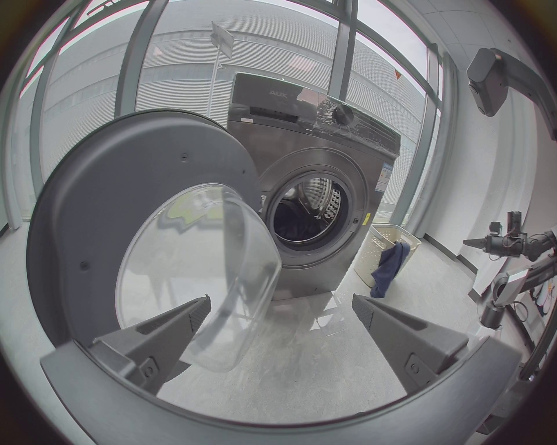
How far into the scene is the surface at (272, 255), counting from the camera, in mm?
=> It's about 298 millimeters away.
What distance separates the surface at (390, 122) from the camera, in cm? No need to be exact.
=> Maybe 118 centimeters.
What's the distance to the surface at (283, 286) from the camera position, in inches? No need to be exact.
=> It's roughly 25 inches from the lens.
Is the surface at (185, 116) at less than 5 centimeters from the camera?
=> no
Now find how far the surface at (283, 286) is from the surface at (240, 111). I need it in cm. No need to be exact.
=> Around 65 centimeters, point to point.
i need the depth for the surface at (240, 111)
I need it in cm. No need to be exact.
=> That's 29 centimeters.
